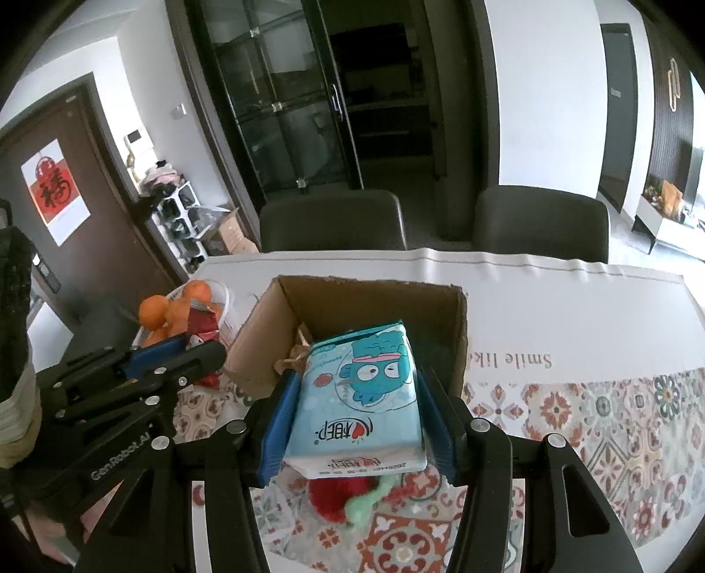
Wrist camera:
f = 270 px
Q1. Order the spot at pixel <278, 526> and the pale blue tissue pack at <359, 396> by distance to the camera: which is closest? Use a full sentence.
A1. In the depth comparison of the spot at pixel <278, 526> and the pale blue tissue pack at <359, 396>, the closer one is the pale blue tissue pack at <359, 396>.

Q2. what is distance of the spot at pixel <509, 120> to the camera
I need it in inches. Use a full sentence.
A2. Measured from the camera, the spot at pixel <509, 120> is 33.7 in away.

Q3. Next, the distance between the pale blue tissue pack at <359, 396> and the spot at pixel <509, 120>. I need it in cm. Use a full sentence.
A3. As the crow flies, the pale blue tissue pack at <359, 396> to the spot at pixel <509, 120> is 132.0 cm.

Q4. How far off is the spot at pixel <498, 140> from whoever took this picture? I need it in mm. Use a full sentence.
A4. The estimated depth of the spot at pixel <498, 140> from the camera is 946 mm.

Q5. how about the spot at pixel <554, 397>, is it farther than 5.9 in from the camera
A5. Yes

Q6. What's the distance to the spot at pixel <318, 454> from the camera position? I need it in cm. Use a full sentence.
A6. Relative to the camera, the spot at pixel <318, 454> sits at a depth of 8.1 cm.

